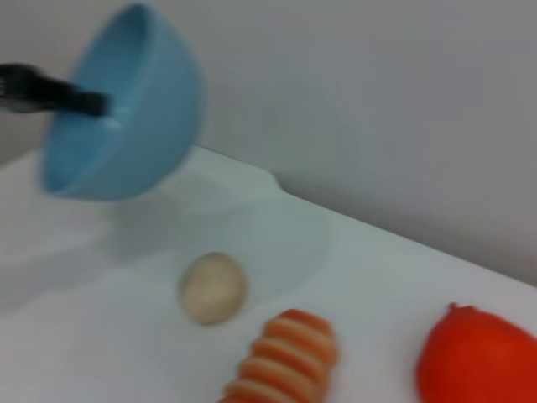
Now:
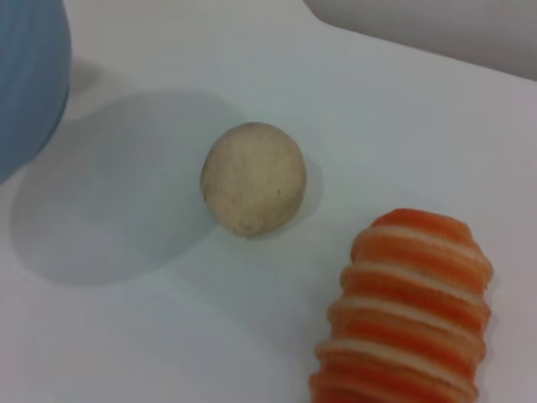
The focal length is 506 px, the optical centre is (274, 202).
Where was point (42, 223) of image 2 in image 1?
[80, 314]
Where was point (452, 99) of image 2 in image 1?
[348, 249]
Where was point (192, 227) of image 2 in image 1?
[173, 320]
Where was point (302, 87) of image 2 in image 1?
[259, 236]
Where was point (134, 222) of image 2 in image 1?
[138, 315]
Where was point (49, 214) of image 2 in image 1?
[86, 308]
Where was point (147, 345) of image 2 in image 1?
[132, 389]
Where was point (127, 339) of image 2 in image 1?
[121, 385]
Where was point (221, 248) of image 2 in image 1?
[188, 333]
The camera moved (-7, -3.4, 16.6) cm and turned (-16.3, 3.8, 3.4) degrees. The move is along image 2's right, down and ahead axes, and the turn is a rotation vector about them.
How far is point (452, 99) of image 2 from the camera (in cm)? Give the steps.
Match in image 1: (348, 249)
Lens distortion: small
Corrected for the turn = (348, 249) rotated by (16.3, -3.8, -3.4) degrees = (313, 100)
Shift in x = 313 - 452 = -139 px
Pixels from centre = 313 - 274 = 39 px
Depth = (focal length * move right - pixels from centre * move ahead) / shift = (506 * (-7) - 39 * 16.6) / (-139) = (-3542 - 647.4) / (-139) = -4189.4 / (-139) = 30.1 cm
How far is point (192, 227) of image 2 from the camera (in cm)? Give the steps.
Match in image 1: (173, 320)
Lens distortion: small
Corrected for the turn = (173, 320) rotated by (16.3, -3.8, -3.4) degrees = (143, 181)
Shift in x = 143 - 192 = -49 px
Pixels from centre = 143 - 274 = -131 px
Depth = (focal length * move right - pixels from centre * move ahead) / shift = (506 * (-7) - (-131) * 16.6) / (-49) = (-3542 - (-2174.6)) / (-49) = -1367.4 / (-49) = 27.9 cm
